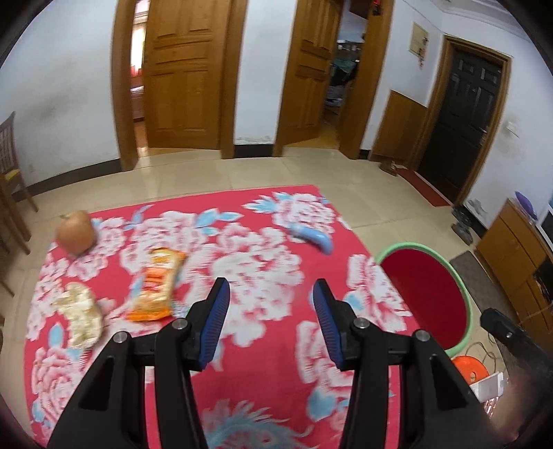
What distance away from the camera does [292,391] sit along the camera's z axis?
0.523ft

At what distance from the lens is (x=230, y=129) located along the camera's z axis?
1.554 metres

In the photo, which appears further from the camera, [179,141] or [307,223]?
[179,141]

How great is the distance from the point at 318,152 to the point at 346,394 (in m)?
2.196

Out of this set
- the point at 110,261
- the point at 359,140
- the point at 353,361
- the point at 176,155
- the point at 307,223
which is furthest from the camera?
the point at 359,140

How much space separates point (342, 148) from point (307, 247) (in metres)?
2.255

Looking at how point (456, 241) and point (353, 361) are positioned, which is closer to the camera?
point (353, 361)

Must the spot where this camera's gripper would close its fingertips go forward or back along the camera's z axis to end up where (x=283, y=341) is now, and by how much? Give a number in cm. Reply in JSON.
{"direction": "forward", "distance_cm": 7.0}

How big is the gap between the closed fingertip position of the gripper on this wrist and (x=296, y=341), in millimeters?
113

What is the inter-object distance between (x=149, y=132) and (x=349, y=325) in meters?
2.269

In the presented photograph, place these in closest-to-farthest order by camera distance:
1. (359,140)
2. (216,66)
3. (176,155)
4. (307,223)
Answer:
(307,223) < (216,66) < (176,155) < (359,140)

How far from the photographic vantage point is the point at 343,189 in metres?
1.581

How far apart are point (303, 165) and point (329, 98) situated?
241.5 centimetres

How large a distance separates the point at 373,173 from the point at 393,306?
6.574ft

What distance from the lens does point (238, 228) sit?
0.318 meters

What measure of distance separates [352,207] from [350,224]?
21.1 cm

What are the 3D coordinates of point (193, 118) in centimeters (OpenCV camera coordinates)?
(-73.0, -98.2, 162.1)

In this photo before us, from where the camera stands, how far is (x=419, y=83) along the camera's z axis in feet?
5.140

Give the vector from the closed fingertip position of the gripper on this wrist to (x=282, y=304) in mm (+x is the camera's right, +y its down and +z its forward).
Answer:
(10, 53, 105)

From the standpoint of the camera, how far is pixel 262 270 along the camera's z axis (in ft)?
0.880

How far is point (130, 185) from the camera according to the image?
129.5 cm

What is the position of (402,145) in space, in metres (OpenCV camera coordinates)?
(1.569, -1.017, 2.136)

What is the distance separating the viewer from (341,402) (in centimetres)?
15.1

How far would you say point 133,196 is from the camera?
3.973ft

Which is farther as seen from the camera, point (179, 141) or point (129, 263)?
point (179, 141)

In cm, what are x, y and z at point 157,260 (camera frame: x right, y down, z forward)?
(-14.2, 3.9, 22.8)

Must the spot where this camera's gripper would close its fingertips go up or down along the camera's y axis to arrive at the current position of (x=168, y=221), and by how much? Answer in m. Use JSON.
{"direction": "up", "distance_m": 0.046}
